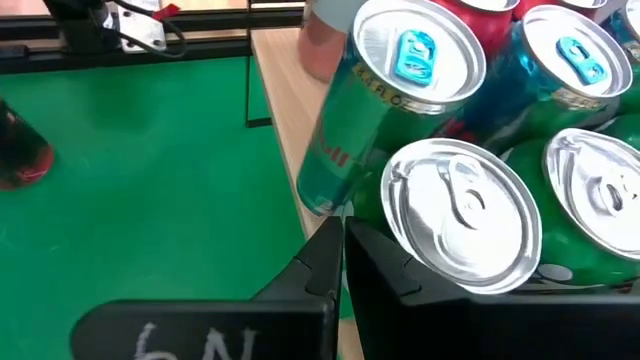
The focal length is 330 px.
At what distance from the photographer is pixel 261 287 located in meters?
0.333

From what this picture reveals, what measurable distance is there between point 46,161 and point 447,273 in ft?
1.300

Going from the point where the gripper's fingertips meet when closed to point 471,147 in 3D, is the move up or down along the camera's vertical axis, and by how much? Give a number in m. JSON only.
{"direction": "up", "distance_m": 0.029}

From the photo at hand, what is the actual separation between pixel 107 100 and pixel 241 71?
166 mm

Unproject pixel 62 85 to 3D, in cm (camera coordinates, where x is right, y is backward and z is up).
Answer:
(-30.2, -38.0, 10.8)

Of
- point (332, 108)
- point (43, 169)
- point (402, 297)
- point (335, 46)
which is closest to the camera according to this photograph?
point (402, 297)

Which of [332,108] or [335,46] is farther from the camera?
[335,46]

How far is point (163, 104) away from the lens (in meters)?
0.397

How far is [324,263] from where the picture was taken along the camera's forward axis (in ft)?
0.235

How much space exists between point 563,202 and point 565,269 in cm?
2.7

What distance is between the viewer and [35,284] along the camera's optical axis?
293mm

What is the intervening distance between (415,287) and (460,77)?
0.280 ft

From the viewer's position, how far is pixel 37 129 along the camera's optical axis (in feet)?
1.154

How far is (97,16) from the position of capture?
1.185 ft

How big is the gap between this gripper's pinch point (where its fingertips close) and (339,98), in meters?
0.055

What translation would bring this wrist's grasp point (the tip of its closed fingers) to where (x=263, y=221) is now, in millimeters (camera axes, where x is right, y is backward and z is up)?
(-72, -253, -31)

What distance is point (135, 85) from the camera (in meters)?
0.399

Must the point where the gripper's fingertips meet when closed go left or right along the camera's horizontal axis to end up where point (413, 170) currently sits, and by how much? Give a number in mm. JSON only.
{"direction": "right", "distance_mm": 20}

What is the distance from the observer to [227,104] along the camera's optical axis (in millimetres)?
416

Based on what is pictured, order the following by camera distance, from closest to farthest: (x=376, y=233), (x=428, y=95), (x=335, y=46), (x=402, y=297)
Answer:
(x=402, y=297) < (x=376, y=233) < (x=428, y=95) < (x=335, y=46)

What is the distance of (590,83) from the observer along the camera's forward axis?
130mm

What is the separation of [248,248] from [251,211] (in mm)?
42

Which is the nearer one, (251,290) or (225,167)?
(251,290)

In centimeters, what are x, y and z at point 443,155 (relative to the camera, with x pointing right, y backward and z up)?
(4.2, -10.9, 0.7)

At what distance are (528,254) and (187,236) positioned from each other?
0.315m

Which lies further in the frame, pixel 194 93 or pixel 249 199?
pixel 194 93

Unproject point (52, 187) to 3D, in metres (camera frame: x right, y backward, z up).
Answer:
(-0.273, -0.330, -0.011)
